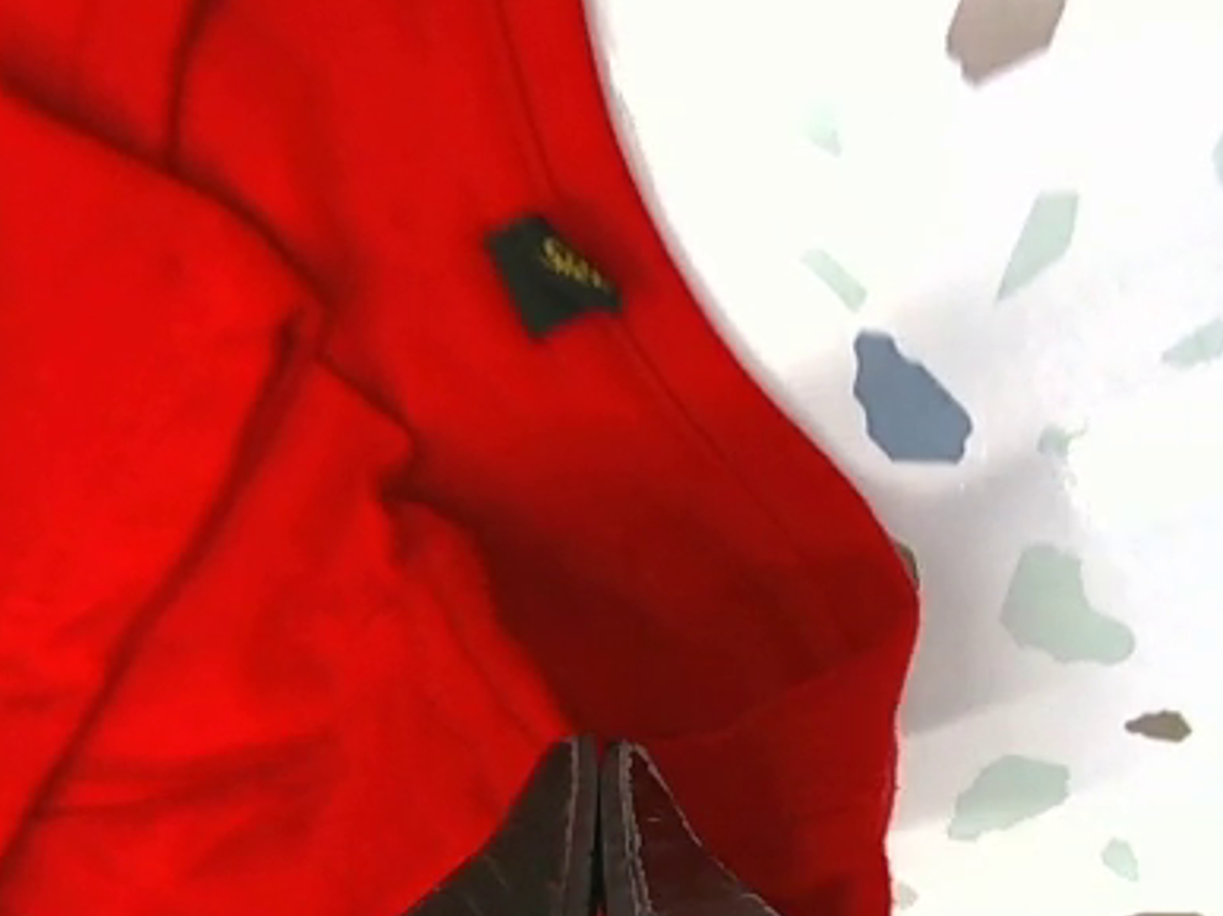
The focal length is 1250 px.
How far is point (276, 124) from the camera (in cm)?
17.6
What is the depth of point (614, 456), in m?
0.184
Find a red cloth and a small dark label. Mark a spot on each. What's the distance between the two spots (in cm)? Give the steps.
Red cloth: at (112, 548), depth ≈ 19.9 cm
Small dark label: at (554, 285), depth ≈ 17.2 cm
Difference across the image ≈ 8.0 cm
Depth difference = 19.9 − 17.2 = 2.7 cm
Straight-line distance = √(difference across the image² + depth difference²) = √(8.0² + 2.7²) = 8.4 cm
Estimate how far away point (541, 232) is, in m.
0.170
